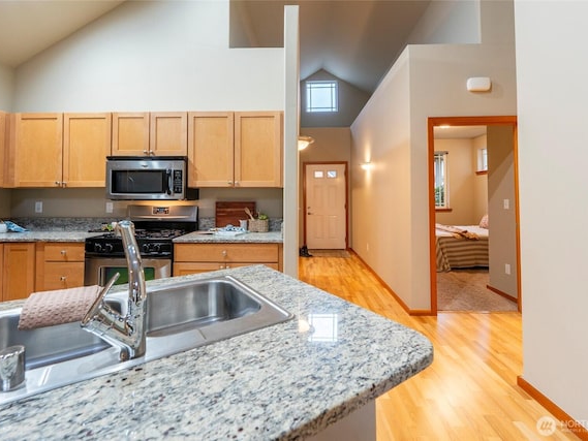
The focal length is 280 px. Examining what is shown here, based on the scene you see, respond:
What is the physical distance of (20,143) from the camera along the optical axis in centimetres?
276

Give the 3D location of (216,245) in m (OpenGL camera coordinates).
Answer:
(-0.65, -0.21, -2.36)

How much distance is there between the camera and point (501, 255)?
3289 mm

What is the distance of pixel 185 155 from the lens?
2.71m

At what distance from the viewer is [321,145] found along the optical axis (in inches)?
257

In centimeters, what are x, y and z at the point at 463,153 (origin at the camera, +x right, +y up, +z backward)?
(443, 175, -717)

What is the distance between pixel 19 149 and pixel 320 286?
3594 mm

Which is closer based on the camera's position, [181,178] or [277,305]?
[277,305]

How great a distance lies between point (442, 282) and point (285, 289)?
3.67 m

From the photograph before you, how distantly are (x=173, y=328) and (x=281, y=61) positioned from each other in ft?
9.50

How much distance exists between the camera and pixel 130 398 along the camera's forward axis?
0.46 metres

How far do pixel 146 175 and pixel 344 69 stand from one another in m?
5.72

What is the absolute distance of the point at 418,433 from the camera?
141 cm

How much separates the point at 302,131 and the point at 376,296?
4.38 metres

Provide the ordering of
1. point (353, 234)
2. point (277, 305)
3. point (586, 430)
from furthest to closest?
point (353, 234) → point (586, 430) → point (277, 305)

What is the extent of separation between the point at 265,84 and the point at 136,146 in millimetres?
1440

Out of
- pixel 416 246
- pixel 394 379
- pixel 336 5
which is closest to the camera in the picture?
pixel 394 379

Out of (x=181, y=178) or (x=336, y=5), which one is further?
(x=336, y=5)

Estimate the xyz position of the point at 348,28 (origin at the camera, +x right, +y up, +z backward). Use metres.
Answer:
(1.02, 3.54, -5.12)

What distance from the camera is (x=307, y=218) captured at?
664 centimetres

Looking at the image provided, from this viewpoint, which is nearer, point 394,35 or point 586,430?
point 586,430

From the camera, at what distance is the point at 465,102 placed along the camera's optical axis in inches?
107

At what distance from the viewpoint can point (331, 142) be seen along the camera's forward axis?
6503mm
